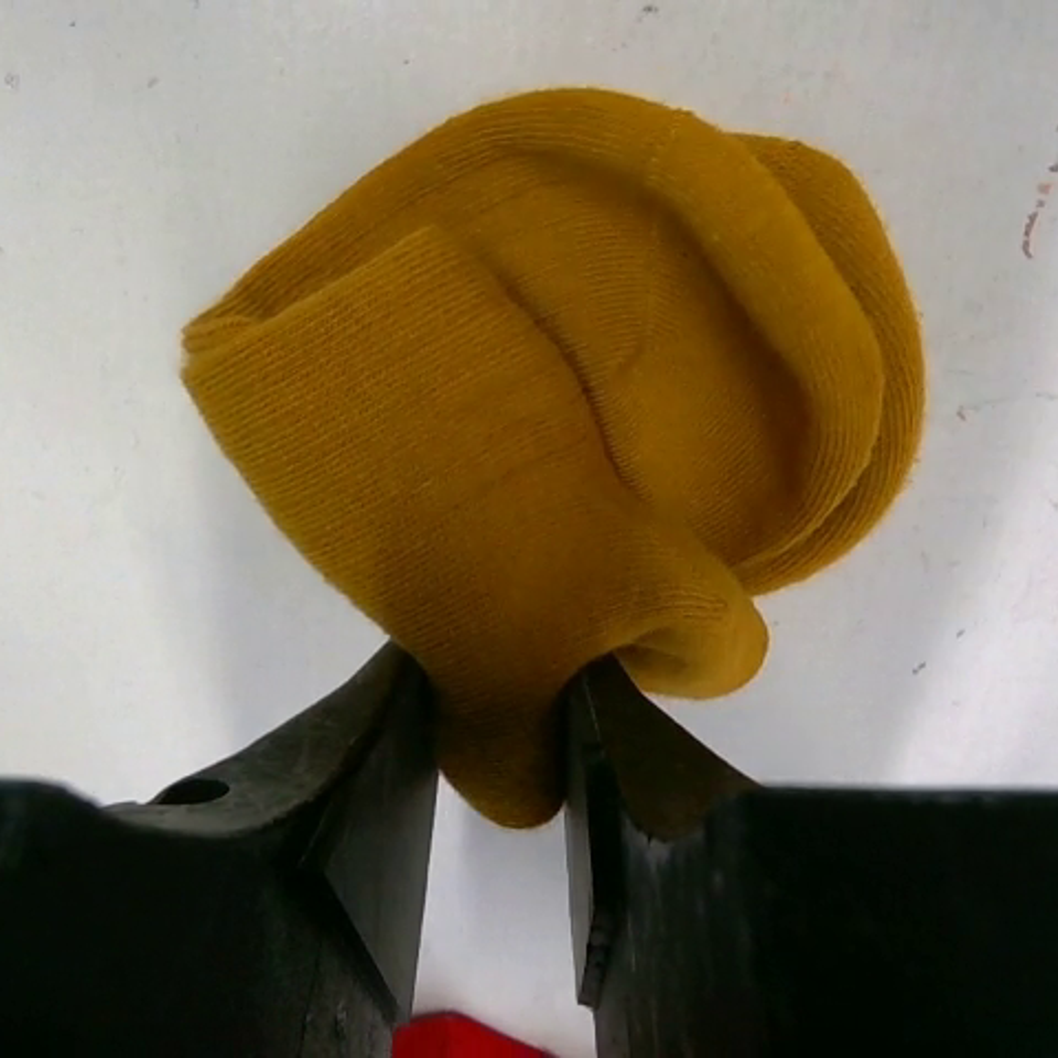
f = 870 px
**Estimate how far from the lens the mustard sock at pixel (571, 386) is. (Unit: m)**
Roughly 0.120 m

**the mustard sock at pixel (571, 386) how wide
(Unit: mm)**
Roughly 86 mm

